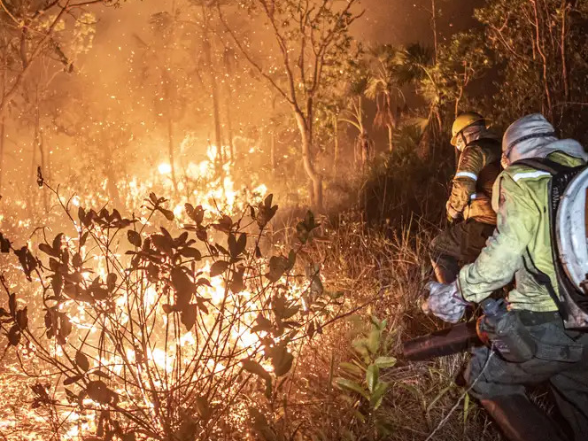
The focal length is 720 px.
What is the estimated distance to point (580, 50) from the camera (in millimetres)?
23007

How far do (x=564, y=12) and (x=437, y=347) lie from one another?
1839cm

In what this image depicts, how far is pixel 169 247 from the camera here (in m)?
3.70

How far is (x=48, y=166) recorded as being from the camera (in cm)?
3526

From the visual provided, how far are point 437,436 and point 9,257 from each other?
21.7 ft

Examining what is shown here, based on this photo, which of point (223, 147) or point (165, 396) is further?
point (223, 147)

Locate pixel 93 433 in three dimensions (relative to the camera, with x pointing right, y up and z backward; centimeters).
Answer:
(-109, -116, -388)

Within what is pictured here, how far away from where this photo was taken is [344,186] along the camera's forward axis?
22685 millimetres

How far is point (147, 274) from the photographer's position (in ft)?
12.9

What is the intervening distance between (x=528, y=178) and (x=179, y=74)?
40.9 metres

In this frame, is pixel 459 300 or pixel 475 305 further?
pixel 475 305

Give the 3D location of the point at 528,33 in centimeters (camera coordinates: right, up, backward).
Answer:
(696, 559, -2179)

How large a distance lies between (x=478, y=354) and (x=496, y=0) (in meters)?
19.9

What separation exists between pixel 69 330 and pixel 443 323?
303 cm

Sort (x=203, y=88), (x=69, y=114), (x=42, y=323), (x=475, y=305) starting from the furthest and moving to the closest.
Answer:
1. (x=203, y=88)
2. (x=69, y=114)
3. (x=42, y=323)
4. (x=475, y=305)

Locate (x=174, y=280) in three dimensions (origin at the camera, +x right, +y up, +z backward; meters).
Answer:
(-0.61, -0.30, -3.63)

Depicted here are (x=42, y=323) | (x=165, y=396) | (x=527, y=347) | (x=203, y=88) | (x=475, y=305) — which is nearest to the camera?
(x=527, y=347)

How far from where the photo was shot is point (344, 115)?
30.1 m

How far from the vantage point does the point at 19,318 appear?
3509 mm

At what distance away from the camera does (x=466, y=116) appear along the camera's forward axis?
624 centimetres

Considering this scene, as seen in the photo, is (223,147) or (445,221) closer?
(445,221)

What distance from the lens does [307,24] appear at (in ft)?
62.2

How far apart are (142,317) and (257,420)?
3.38ft
